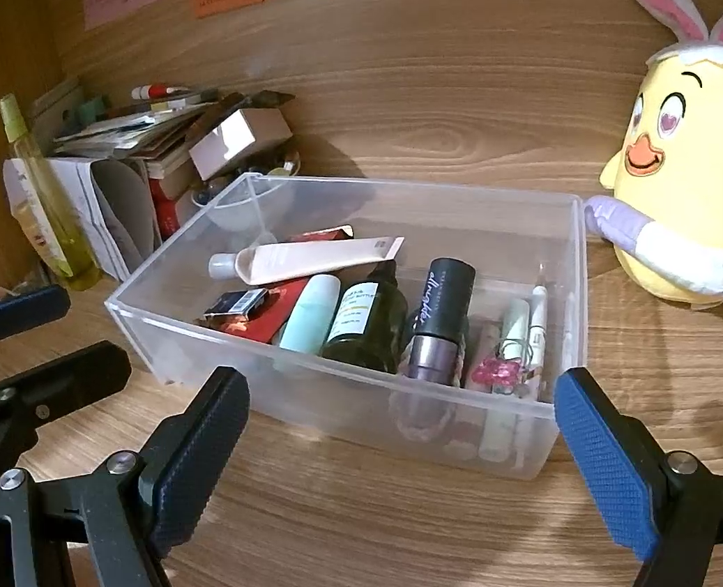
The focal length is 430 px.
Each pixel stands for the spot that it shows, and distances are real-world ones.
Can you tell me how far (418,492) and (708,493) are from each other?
0.160 m

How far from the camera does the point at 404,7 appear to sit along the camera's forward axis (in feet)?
0.967

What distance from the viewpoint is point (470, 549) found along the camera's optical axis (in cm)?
16.9

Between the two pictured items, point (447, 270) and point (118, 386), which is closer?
point (118, 386)

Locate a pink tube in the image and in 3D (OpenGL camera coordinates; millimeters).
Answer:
(316, 258), at (-29, 22, -281)

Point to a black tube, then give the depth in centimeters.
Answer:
(442, 307), 22.2 centimeters

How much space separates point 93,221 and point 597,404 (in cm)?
40.4

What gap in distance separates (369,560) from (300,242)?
21.9cm

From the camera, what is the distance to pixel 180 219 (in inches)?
15.17

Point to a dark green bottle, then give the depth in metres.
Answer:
(369,325), 0.230 metres

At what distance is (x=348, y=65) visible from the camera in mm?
344

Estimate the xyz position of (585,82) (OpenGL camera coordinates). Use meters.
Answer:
(0.181, 0.170, -0.285)

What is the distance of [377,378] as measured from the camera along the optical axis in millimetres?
167

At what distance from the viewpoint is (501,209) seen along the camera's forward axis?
0.873 ft

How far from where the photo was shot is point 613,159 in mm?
308

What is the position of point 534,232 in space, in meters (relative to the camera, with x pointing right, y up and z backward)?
(0.115, 0.040, -0.268)

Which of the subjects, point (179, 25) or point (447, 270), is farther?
point (179, 25)

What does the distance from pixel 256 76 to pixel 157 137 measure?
0.378 ft

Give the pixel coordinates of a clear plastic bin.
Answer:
(407, 191)

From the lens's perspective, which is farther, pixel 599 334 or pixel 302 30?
pixel 302 30

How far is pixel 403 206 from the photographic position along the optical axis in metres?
0.294

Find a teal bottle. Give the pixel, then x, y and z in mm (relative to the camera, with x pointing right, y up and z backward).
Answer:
[309,318], at (-30, -14, -248)
